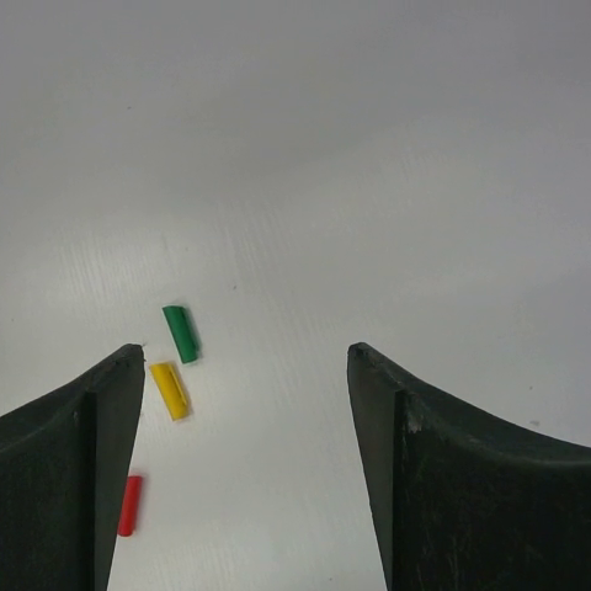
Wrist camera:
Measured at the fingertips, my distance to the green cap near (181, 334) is 19.0 cm.
